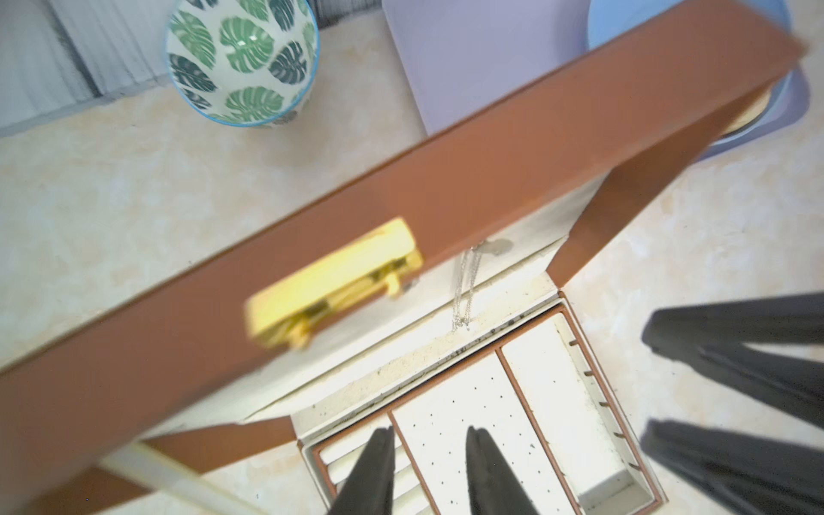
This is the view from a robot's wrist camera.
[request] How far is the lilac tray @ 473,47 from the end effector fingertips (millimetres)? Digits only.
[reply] 331
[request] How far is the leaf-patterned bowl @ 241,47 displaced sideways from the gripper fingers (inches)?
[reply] left by 6.5
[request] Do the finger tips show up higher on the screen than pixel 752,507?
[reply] yes
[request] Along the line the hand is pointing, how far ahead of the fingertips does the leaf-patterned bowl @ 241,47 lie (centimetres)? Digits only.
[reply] 26.3
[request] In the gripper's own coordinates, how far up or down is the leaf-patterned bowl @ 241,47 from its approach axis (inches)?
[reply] up by 5.6
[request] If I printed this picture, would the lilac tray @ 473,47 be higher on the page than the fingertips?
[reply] yes
